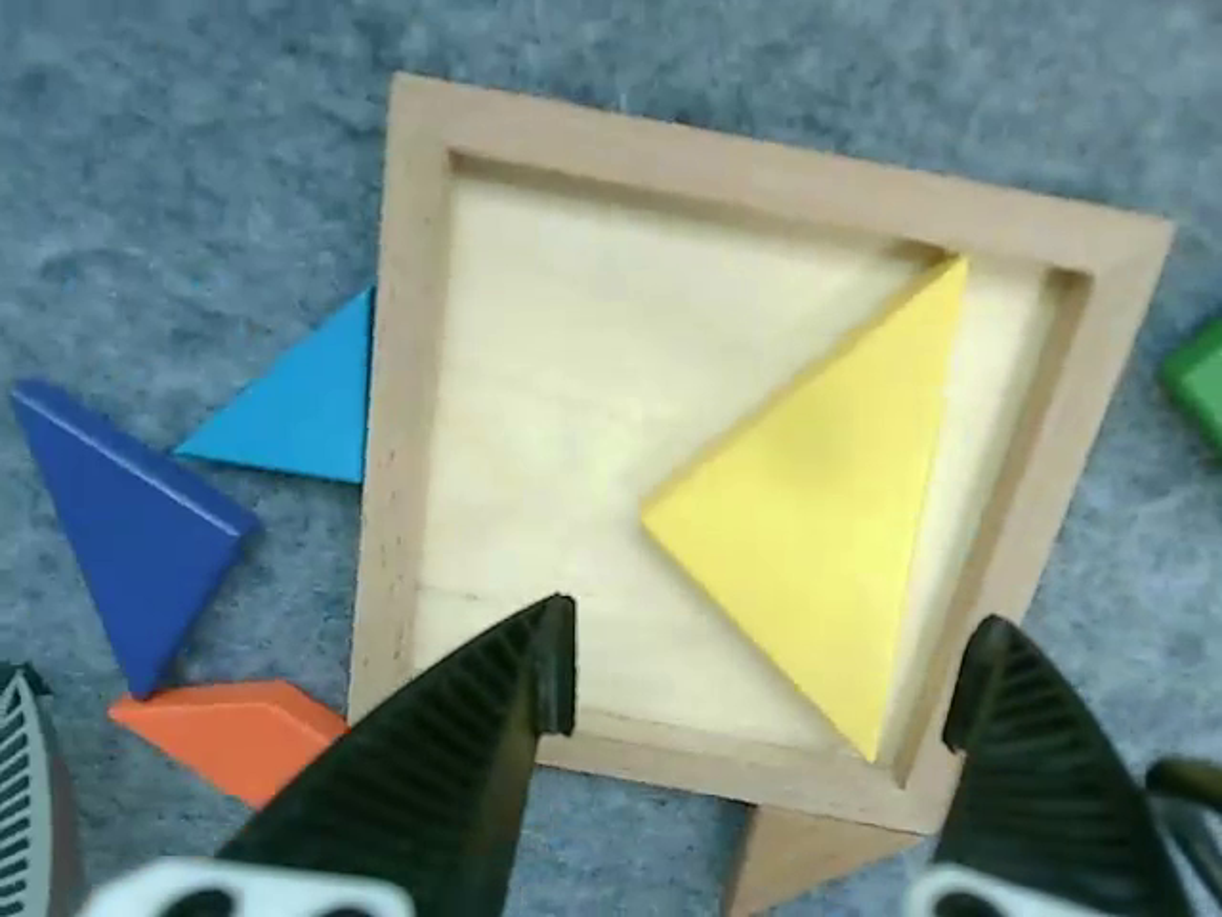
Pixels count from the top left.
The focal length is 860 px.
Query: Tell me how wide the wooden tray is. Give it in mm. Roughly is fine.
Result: 121
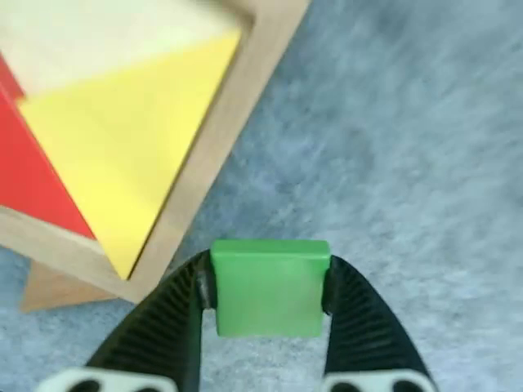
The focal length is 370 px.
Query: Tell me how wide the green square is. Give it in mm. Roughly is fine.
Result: 34
